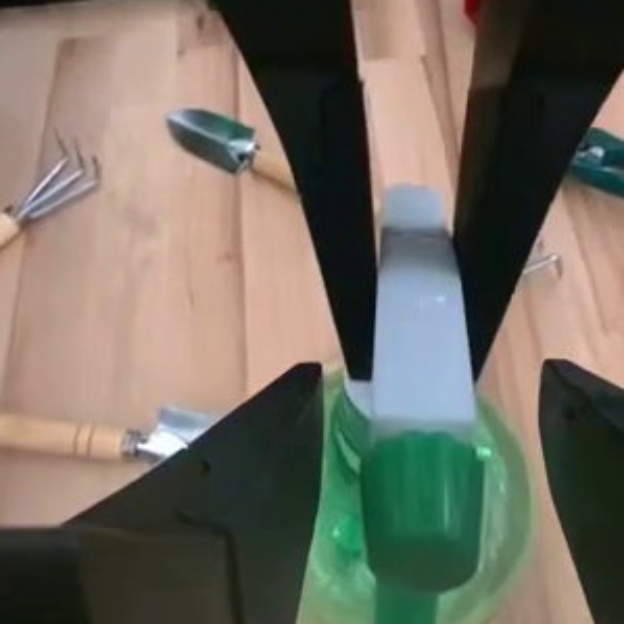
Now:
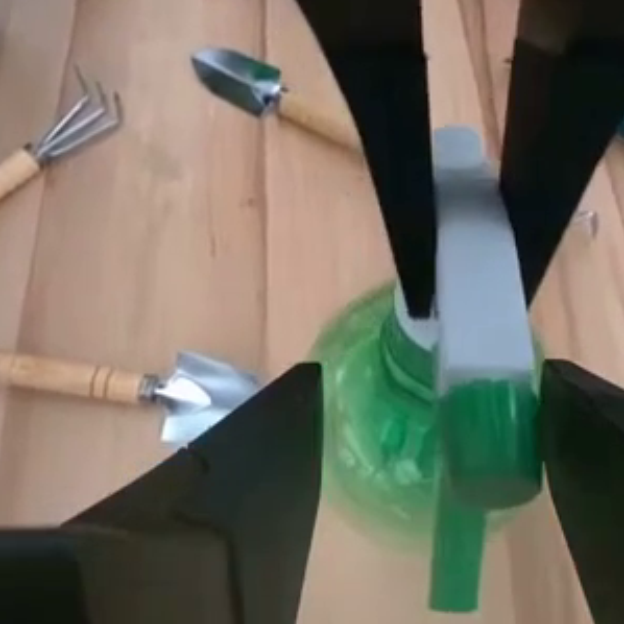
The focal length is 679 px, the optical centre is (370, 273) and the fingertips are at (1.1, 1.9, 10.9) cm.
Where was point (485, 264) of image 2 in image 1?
[429, 312]
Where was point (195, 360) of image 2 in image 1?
[176, 413]
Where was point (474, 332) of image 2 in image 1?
[407, 382]
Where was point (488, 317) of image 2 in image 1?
[424, 366]
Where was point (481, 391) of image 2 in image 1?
[410, 444]
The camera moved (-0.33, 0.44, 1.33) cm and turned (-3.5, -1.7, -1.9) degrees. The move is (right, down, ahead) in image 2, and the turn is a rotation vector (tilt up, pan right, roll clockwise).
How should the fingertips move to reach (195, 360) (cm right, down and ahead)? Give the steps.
Same point in image 1: (176, 413)
Lens distortion: small
Corrected for the turn = (176, 413) rotated by (3.5, 1.7, 1.9) degrees = (196, 363)
Parallax in y = 363 - 360 = 3 px, too small to triangulate
Depth by eye ~ 34.5 cm
Right of the camera = (x - centre x) * depth / focal length = (195 - 370) * 34.5 / 679 = -8.9 cm
Down from the camera = (y - centre y) * depth / focal length = (360 - 273) * 34.5 / 679 = 4.4 cm
From the fingertips = (right, down, depth) - fingertips = (-8.9, 4.4, 34.5) - (1.1, 1.9, 10.9) = (-10.0, 2.5, 23.6) cm
Would closing now pinch that exact spot? no
